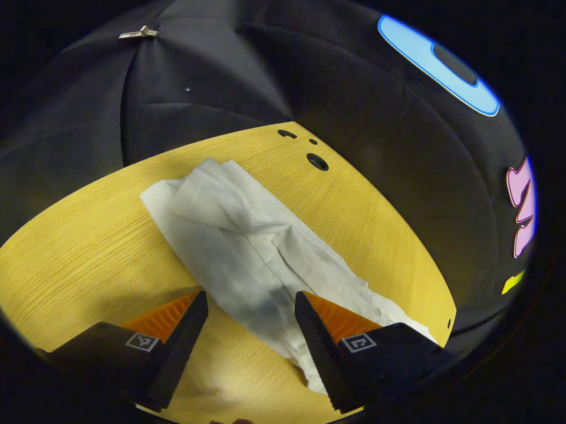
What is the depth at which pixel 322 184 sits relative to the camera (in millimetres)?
346

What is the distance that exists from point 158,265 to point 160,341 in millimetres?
90

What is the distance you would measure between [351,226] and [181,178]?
272 millimetres

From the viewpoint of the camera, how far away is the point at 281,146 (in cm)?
36.8

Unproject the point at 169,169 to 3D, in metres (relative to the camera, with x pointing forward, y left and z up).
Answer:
(0.192, 0.134, 0.060)

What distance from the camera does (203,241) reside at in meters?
0.155

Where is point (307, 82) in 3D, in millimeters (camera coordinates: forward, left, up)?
(360, -78, 362)

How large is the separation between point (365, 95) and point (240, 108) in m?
0.355

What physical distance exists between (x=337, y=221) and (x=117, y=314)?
1.025 feet

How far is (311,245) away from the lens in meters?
0.211

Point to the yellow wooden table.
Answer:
(81, 247)

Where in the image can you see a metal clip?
[138, 33]

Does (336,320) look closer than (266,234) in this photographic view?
Yes

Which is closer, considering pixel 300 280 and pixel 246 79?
pixel 300 280

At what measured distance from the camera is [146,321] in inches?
2.76

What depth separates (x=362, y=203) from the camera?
0.390 metres

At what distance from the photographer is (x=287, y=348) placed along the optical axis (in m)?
0.125

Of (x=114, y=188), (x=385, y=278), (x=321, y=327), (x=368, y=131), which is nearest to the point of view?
(x=321, y=327)

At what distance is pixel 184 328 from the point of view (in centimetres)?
7.6
